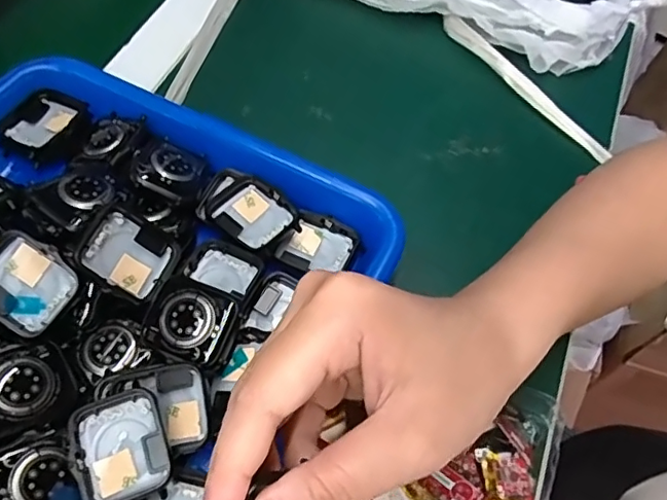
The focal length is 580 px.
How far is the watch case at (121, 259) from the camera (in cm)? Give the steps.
Endpoints: (87, 232), (166, 278)
True size ≈ 4.3 cm
Size in the image = √((166 - 87)² + (278 - 232)²) = 91 px
Depth = focal length · true size / size in the image = 580 · 4.3 / 91 = 27.4 cm
